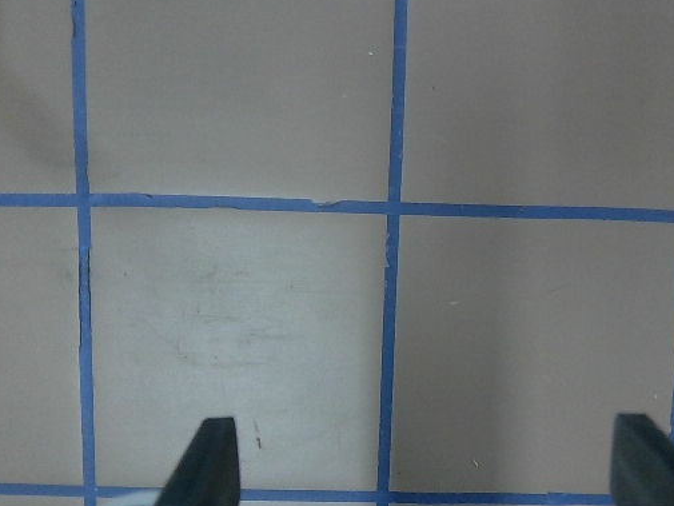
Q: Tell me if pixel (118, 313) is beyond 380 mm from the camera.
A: Yes
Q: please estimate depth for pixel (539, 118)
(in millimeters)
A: Approximately 481 mm
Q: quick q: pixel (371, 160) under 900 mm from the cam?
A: Yes
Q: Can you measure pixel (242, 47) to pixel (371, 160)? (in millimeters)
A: Approximately 131 mm
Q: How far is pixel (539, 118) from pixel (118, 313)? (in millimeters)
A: Approximately 365 mm
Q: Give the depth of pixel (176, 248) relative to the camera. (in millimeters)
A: Approximately 494 mm
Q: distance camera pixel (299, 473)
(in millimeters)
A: Approximately 496 mm
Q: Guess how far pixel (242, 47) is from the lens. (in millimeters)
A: Approximately 487 mm
